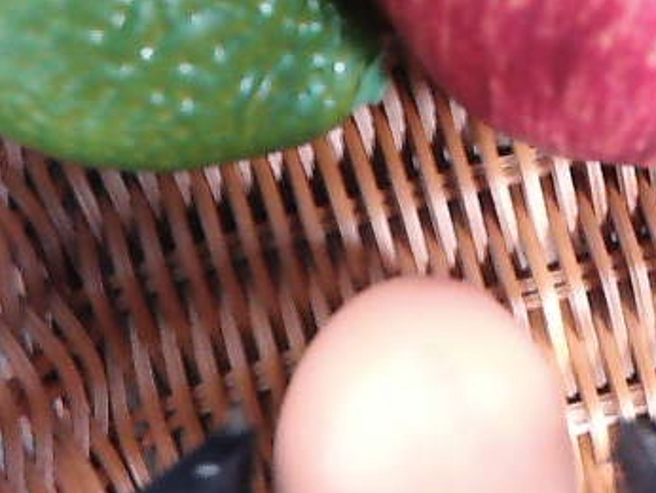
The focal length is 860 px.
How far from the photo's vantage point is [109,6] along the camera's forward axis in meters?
0.096

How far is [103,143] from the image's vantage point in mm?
107

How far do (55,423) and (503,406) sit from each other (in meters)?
0.073

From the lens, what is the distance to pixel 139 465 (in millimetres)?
149

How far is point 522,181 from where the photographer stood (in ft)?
0.459

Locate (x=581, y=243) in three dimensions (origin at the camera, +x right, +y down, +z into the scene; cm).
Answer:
(4.3, 0.0, 14.2)

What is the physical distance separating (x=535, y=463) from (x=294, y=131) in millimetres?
54

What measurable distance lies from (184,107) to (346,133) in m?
0.042

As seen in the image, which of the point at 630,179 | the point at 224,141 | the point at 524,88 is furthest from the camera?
the point at 630,179

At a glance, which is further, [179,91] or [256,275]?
[256,275]

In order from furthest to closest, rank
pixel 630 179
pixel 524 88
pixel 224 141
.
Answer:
pixel 630 179, pixel 224 141, pixel 524 88

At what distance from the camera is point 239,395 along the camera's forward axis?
14.9 centimetres

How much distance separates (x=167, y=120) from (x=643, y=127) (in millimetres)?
55

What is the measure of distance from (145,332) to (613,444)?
0.268 feet

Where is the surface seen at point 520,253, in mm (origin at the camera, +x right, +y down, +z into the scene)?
(32, 1, 143)

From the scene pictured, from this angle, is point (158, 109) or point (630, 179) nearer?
point (158, 109)

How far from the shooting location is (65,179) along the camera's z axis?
0.488 feet

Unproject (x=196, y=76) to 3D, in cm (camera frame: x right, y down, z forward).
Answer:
(-1.5, -2.0, 10.2)

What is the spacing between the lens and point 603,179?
0.139m

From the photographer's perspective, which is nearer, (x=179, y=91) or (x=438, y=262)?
(x=179, y=91)

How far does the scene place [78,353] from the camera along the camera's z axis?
147mm

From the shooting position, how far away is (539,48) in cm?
8.0

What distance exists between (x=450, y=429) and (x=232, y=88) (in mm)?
50
